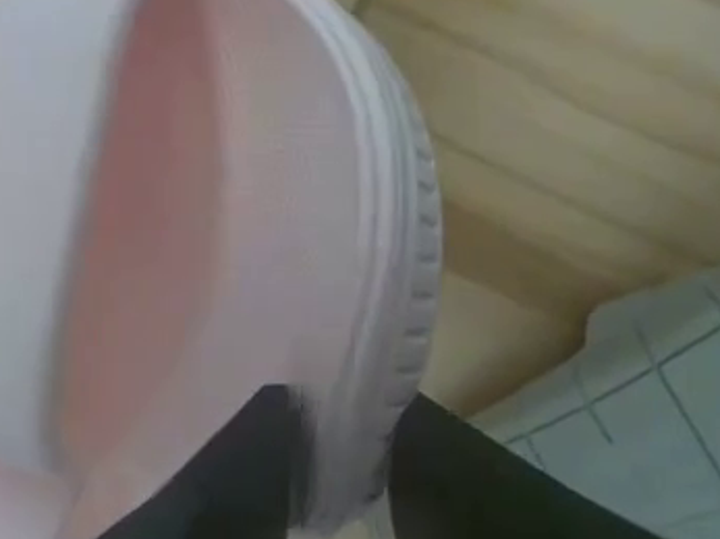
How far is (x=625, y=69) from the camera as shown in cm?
29.2

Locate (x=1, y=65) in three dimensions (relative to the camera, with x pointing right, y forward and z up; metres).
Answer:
(-0.059, 0.104, 0.034)

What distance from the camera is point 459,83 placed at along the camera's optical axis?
30.1cm

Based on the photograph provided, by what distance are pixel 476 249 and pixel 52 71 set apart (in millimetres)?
226

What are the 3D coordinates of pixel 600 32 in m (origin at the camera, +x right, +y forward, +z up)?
(0.098, 0.292, 0.097)

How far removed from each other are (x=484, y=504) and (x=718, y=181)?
263 mm

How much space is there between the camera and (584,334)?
0.994ft

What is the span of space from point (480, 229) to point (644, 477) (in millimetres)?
118

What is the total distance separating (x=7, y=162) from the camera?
0.350 ft

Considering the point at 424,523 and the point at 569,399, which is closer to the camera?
the point at 424,523

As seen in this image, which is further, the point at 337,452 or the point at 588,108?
the point at 588,108

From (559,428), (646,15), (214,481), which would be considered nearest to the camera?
(214,481)

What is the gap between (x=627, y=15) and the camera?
290 mm

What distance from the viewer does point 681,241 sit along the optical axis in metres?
0.29

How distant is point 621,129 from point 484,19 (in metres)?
0.07

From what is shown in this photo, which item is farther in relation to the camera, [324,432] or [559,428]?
[559,428]

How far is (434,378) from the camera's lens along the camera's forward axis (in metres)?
0.31

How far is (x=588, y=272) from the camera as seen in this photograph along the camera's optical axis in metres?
0.30

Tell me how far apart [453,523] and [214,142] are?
7.7cm

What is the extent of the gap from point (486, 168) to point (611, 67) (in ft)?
0.21

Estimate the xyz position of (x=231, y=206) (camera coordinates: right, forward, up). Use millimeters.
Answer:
(-23, 120, 11)

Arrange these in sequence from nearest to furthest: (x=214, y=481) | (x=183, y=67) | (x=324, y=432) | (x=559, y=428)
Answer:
(x=214, y=481) < (x=324, y=432) < (x=183, y=67) < (x=559, y=428)

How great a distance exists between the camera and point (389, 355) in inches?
3.64
